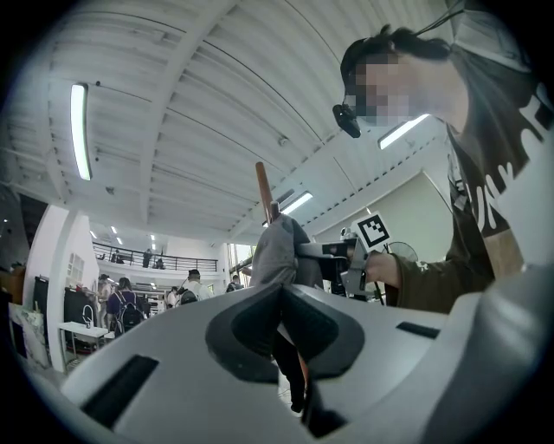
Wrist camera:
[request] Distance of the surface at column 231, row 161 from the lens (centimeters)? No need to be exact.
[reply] The surface at column 231, row 161 sits about 166 centimeters away.
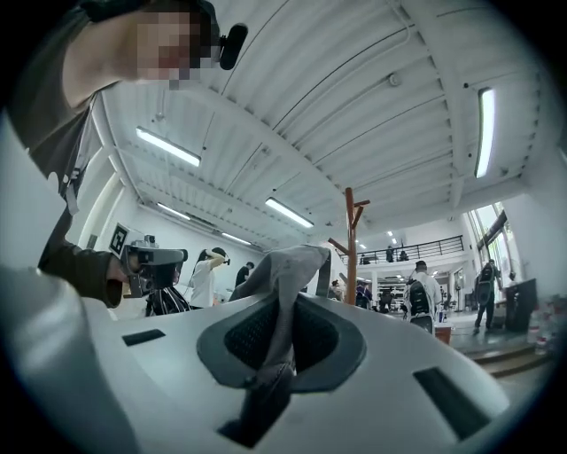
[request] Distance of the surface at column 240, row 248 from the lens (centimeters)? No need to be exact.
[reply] The surface at column 240, row 248 sits about 545 centimeters away.
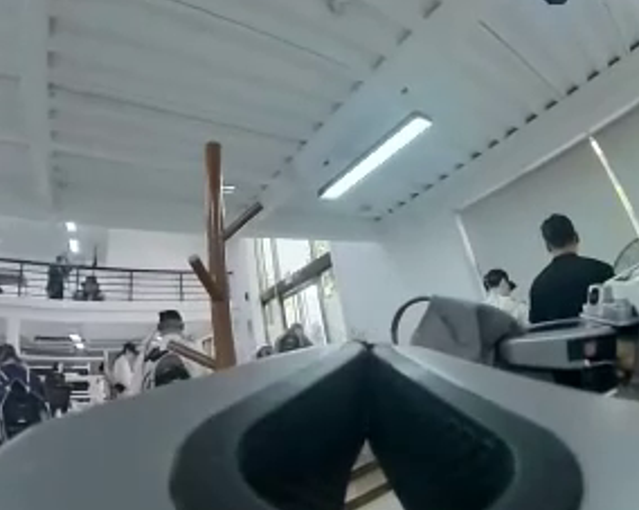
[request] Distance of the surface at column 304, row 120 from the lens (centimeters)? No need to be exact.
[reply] The surface at column 304, row 120 sits about 240 centimeters away.
